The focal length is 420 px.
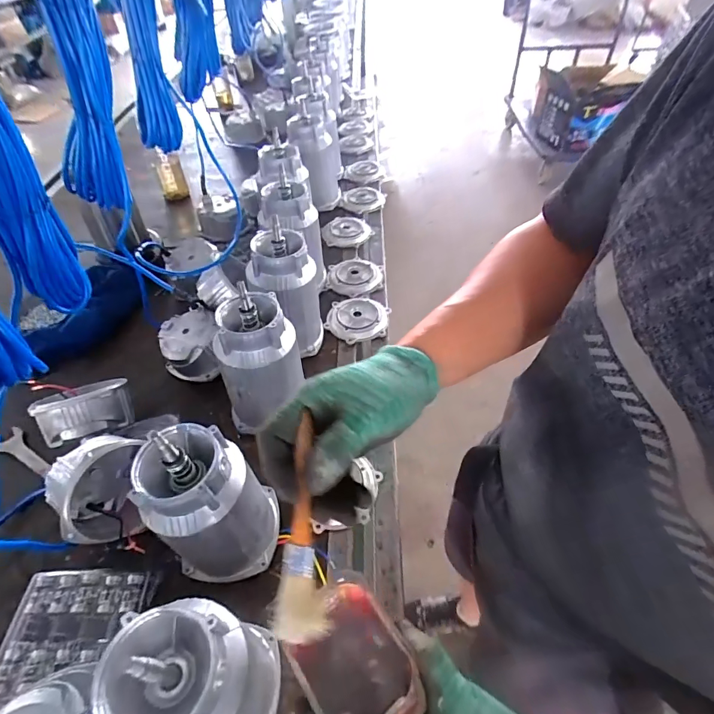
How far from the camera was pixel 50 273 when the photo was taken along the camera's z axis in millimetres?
485

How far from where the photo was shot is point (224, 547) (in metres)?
0.55

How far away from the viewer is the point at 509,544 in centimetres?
41.9

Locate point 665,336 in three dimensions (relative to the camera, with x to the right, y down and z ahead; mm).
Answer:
(157, -11, 214)

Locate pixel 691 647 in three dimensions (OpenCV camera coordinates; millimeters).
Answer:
(170, 148, 214)

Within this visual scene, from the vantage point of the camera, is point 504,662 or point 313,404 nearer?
point 313,404

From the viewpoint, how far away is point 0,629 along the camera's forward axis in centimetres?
57.0

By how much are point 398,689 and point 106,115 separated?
0.73 metres

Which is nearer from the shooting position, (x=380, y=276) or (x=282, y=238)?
(x=282, y=238)

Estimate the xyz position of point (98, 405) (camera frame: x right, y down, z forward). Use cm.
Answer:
(-41.1, 7.8, 66.8)

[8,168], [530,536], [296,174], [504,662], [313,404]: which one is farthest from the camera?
[296,174]

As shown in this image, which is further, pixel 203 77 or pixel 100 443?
pixel 203 77

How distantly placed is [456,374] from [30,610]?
59.6cm

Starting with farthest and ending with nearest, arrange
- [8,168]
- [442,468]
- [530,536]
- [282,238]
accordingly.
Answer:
[442,468]
[282,238]
[8,168]
[530,536]

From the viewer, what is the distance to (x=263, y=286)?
27.24 inches

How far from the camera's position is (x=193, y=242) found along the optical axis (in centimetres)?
94.6

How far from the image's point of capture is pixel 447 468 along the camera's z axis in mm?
1455

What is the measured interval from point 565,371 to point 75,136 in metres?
0.68

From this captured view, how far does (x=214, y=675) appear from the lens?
33.0 centimetres

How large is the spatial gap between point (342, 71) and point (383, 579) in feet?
6.89

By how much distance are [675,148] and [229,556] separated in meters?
0.60

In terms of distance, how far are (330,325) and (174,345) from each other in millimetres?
300

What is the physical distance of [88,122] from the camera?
552 mm
